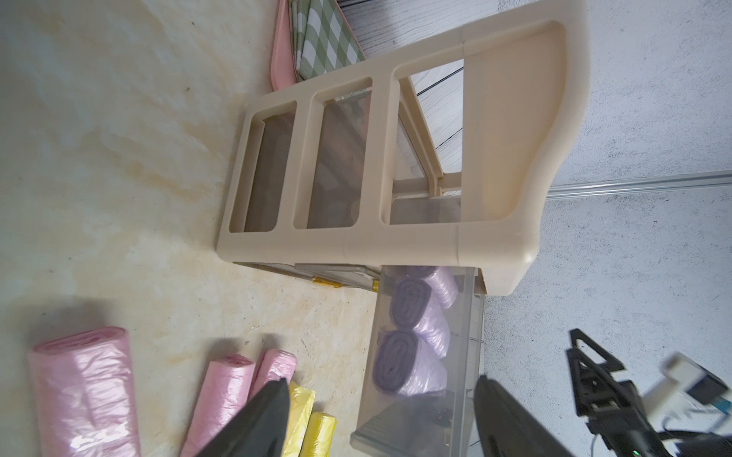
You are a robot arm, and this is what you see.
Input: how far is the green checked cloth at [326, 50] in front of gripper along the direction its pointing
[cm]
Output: 38.4 cm
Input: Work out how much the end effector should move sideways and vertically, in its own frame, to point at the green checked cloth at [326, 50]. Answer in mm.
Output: 68 mm to the left, 151 mm up
